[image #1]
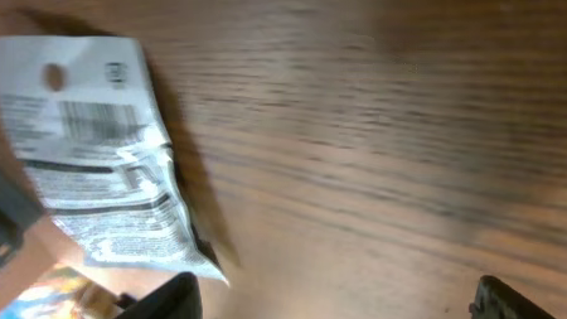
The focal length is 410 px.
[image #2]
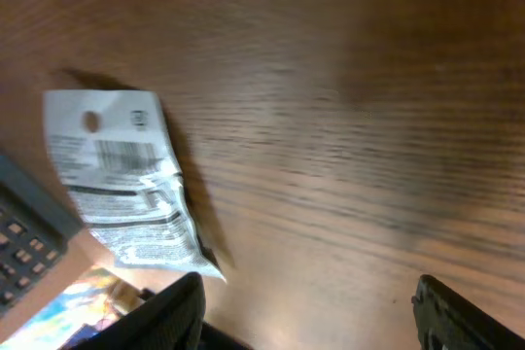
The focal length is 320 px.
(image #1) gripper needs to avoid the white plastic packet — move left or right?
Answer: right
